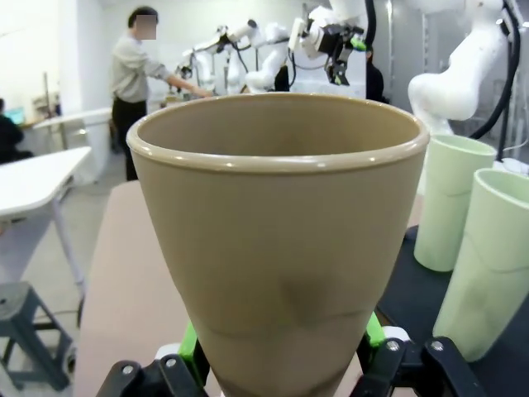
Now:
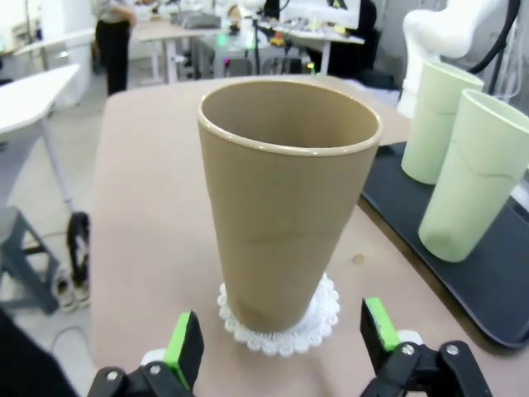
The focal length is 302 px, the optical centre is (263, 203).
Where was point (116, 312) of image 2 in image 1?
out of view
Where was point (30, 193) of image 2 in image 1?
[45, 267]
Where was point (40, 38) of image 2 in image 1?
[58, 113]
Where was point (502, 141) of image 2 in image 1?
[521, 228]
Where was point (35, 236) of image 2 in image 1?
[46, 312]
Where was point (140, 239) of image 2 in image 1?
[127, 350]
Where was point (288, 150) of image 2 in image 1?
moved
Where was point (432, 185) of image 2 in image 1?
[447, 274]
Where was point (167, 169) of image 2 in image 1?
[161, 273]
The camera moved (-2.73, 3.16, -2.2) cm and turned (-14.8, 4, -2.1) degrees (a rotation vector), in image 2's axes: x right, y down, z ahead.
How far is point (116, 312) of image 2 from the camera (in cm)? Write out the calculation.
Same point in image 1: out of view, so can't triangulate
Estimated depth ≈ 21.1 cm
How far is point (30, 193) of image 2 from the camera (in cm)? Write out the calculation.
Same point in image 1: (45, 267)
Lens distortion: too large to triangulate
Estimated depth ≈ 165.0 cm
